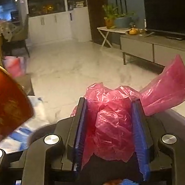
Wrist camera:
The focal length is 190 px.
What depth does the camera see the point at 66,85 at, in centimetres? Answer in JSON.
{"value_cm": 206}

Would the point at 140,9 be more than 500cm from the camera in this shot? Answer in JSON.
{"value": false}

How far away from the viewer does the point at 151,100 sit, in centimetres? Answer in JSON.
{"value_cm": 14}

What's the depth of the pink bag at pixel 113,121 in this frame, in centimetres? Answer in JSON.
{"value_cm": 12}

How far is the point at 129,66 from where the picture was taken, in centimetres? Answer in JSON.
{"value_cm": 226}

